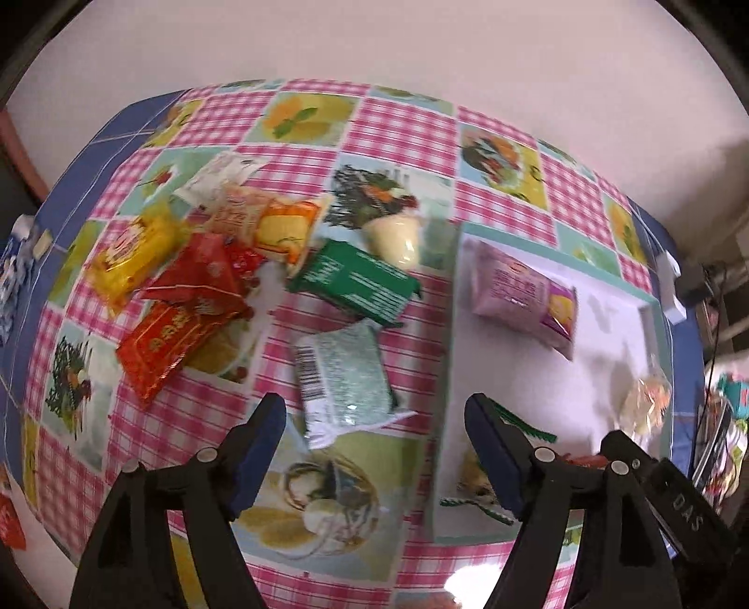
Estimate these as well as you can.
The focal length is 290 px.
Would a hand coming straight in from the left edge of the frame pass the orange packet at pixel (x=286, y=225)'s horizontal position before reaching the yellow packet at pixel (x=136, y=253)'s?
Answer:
no
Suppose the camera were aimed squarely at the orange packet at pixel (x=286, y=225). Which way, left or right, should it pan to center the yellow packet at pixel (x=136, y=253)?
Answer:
left
